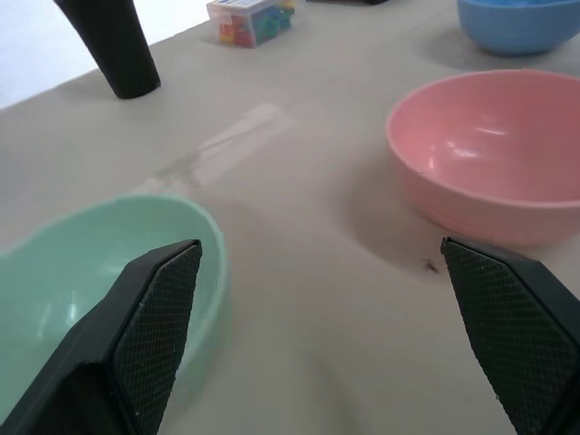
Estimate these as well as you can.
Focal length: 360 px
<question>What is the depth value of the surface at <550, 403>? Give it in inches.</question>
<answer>2.4 inches.</answer>
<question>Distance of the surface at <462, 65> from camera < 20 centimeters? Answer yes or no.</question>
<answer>No.</answer>
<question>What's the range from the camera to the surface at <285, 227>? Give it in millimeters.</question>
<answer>249 millimeters.</answer>
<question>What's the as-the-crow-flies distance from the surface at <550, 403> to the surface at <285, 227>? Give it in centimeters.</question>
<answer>19.5 centimeters.</answer>
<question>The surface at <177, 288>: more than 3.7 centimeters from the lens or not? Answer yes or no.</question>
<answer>Yes.</answer>
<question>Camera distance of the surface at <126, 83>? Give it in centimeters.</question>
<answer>47.2 centimeters.</answer>
